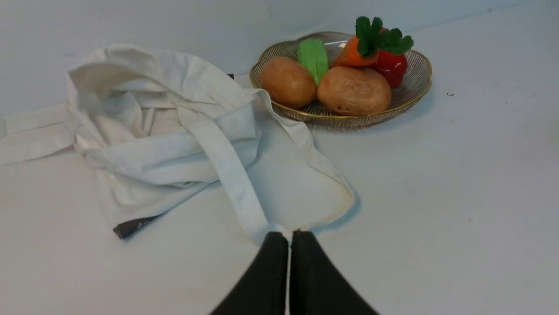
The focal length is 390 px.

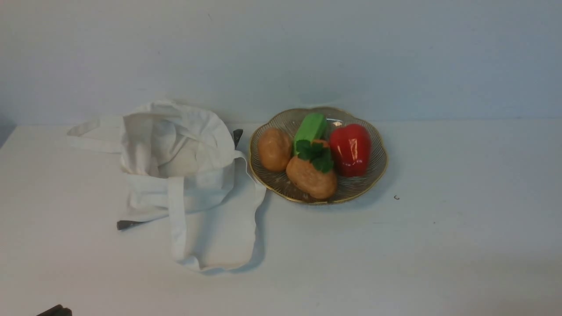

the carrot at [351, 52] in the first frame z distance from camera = 475 millimeters.
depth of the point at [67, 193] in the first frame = 431 millimeters.
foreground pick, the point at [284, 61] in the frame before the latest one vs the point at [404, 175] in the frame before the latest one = The point at [404, 175] in the frame before the latest one.
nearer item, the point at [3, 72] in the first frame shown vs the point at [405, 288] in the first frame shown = The point at [405, 288] in the first frame shown.
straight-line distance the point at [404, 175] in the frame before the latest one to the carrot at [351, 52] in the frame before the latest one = 160 millimeters.
